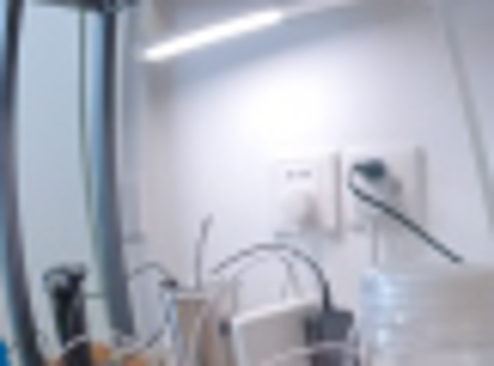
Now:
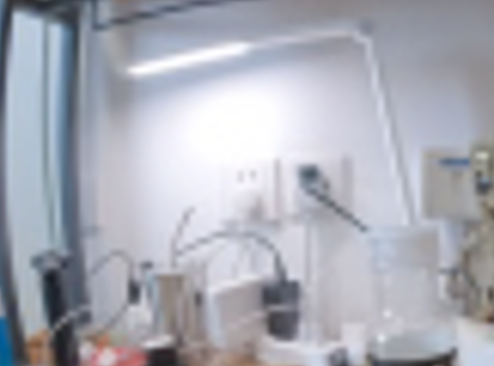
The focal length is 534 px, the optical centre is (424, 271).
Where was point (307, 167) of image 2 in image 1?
[370, 163]
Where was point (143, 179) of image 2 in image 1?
[185, 180]
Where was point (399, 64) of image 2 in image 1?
[482, 26]
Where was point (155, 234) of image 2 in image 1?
[200, 243]
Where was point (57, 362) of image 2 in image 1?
out of view
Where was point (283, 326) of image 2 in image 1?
out of view
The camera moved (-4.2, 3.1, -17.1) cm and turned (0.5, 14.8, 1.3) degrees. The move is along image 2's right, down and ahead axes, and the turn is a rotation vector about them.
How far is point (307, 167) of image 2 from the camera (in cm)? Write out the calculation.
Same point in image 1: (370, 163)
Lens distortion: small
Corrected for the turn = (370, 163) rotated by (-0.5, -14.8, -1.3) degrees = (221, 164)
Shift in x = 221 - 307 = -86 px
Pixels from centre = 221 - 424 = -203 px
Depth = (focal length × move right - pixels from centre × move ahead) / shift = (534 × (-4.2) - (-203) × (-17.1)) / (-86) = (-2242.8 - 3471.3) / (-86) = -5714.1 / (-86) = 66.4 cm
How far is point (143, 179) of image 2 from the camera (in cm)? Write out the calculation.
Same point in image 1: (185, 180)
Lens distortion: too large to triangulate
Depth ≈ 69.6 cm
